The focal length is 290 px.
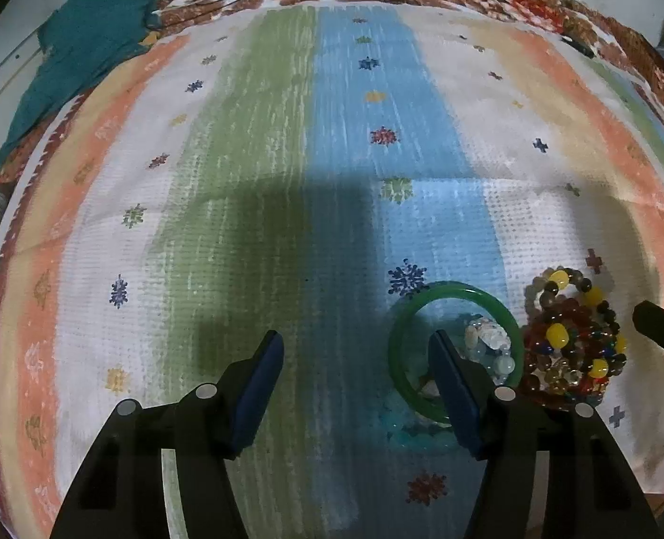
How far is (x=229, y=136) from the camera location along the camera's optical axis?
0.21m

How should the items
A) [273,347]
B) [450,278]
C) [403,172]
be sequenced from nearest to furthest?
[273,347] → [450,278] → [403,172]

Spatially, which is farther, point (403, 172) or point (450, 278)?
point (403, 172)

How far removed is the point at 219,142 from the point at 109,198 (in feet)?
0.37

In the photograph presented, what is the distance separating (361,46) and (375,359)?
0.32 m

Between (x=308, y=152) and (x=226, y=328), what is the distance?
0.426 feet

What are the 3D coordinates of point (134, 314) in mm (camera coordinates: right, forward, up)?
(-127, 154, -29)

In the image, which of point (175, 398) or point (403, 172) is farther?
point (403, 172)

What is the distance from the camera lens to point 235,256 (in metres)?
0.17

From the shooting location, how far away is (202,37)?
31.1 cm

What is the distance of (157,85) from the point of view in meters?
0.26

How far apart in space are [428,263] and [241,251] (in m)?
0.11

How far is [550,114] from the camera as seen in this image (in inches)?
8.04

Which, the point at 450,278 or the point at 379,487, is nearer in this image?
the point at 379,487

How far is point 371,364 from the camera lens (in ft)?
0.46

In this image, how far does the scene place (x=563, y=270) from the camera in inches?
5.49

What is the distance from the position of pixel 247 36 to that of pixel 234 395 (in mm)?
419

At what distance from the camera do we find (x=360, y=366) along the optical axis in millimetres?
139

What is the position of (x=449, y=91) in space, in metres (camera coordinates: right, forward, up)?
(0.106, 0.217, 0.166)

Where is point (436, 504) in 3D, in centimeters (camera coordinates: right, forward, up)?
(5.1, 10.8, -12.4)

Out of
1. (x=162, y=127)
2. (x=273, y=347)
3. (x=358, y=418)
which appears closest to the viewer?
(x=273, y=347)

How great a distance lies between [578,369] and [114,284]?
0.30m

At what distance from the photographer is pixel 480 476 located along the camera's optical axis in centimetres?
11.1
